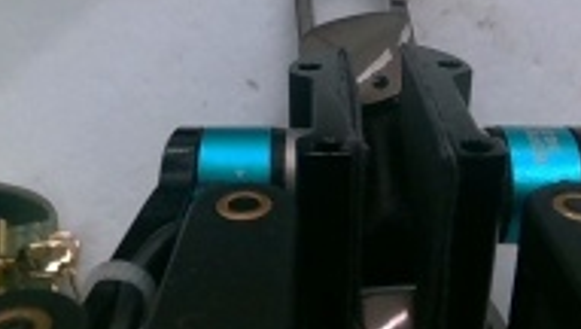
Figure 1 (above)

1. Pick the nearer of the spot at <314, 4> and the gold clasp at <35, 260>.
The gold clasp at <35, 260>.
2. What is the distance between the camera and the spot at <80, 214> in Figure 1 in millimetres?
124 mm.
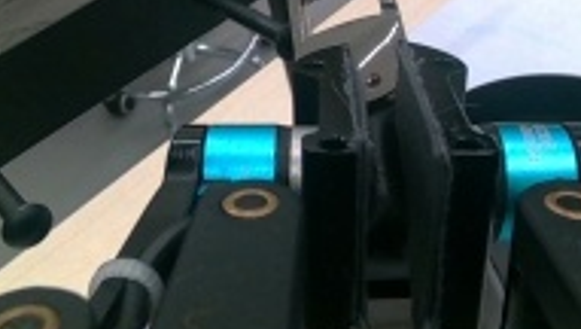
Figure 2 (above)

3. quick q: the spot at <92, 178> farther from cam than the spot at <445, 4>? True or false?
True.
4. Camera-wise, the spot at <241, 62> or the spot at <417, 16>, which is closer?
The spot at <417, 16>.
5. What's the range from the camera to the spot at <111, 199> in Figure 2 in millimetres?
395 mm.
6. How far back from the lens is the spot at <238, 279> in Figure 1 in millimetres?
64 mm.
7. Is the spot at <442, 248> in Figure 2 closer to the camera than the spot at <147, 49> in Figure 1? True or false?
True.
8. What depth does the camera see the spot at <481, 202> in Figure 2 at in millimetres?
83 mm.
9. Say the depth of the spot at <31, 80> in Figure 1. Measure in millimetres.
136 mm.
